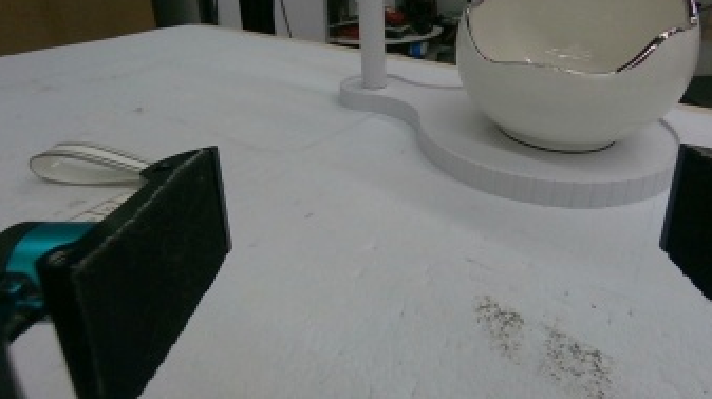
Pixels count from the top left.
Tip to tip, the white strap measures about 0.07 m.
